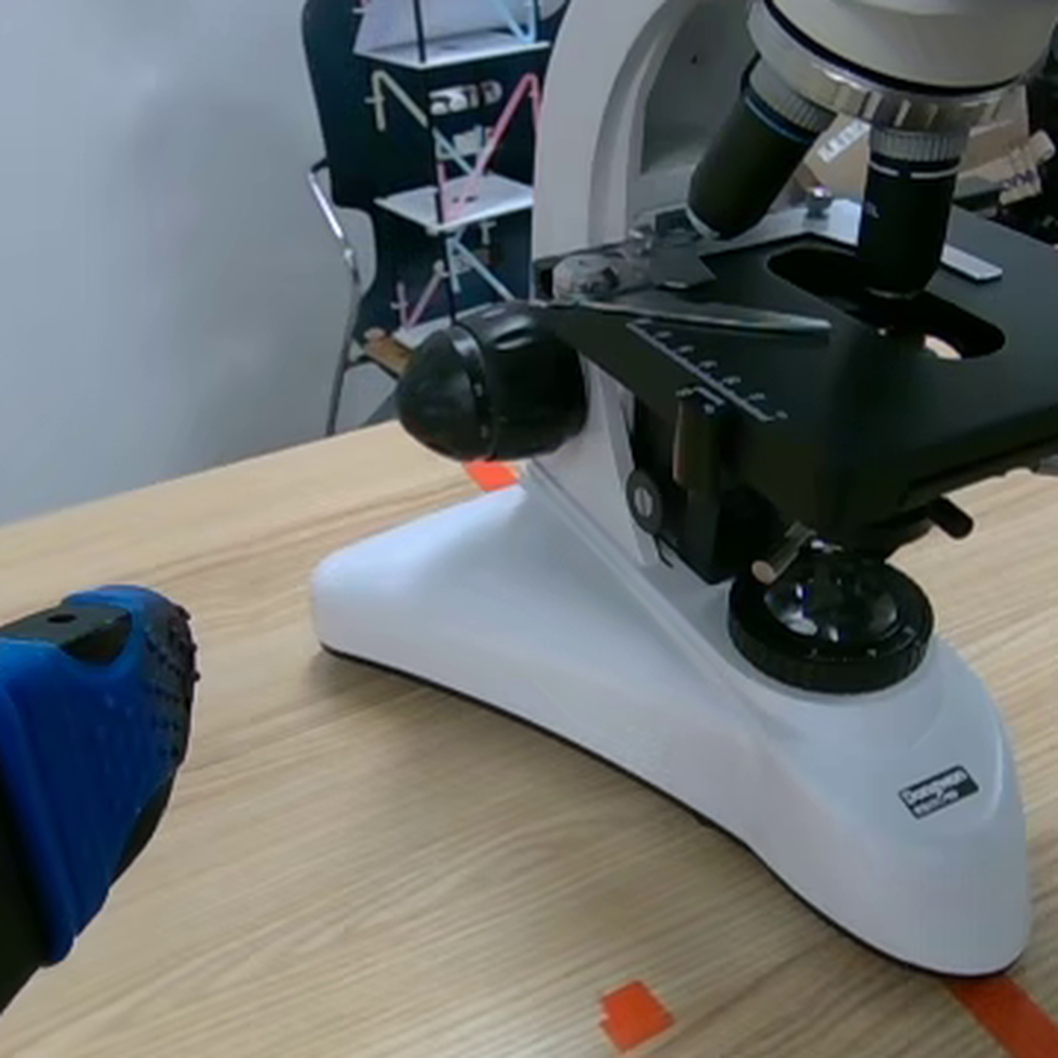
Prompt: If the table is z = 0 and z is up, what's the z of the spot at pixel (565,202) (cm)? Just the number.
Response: 18.6

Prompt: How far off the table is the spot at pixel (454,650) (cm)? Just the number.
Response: 3.6

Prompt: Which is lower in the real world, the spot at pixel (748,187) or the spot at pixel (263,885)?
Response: spot at pixel (263,885)

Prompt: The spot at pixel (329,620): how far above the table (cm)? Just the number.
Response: 2.7

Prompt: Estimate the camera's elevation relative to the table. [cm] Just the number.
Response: 30.9

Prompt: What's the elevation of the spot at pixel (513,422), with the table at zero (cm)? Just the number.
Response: 12.1

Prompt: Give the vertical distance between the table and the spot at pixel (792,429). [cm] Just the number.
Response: 18.3

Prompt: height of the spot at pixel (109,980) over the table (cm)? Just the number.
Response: 0.0

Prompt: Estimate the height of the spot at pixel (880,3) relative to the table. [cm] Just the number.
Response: 26.0

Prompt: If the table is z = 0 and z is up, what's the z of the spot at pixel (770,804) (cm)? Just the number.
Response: 4.3

